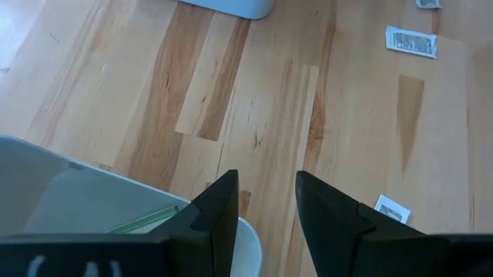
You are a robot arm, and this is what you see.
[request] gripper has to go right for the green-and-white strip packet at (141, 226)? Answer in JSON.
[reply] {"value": false}
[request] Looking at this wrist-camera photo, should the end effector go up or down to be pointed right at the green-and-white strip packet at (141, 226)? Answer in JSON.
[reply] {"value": "down"}
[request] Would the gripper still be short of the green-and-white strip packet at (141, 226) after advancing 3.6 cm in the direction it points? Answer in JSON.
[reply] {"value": true}
